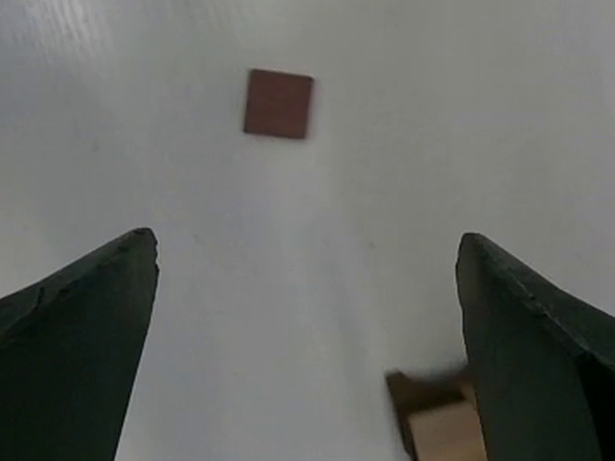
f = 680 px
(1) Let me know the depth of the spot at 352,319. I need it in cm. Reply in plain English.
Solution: Depth: 35.4 centimetres.
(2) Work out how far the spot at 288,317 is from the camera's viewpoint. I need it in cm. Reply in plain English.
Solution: The camera is 35.1 centimetres from the spot at 288,317.
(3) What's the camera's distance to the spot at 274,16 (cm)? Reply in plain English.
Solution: 30.5 centimetres from the camera.
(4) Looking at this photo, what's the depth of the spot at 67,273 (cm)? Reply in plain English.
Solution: I'd say 12.0 centimetres.
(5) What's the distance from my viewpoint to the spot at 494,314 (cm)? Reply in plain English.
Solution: The depth is 11.5 centimetres.
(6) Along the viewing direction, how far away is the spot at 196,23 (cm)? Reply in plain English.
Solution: I'd say 30.4 centimetres.
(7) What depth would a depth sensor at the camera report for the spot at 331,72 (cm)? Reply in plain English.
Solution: I'd estimate 31.5 centimetres.
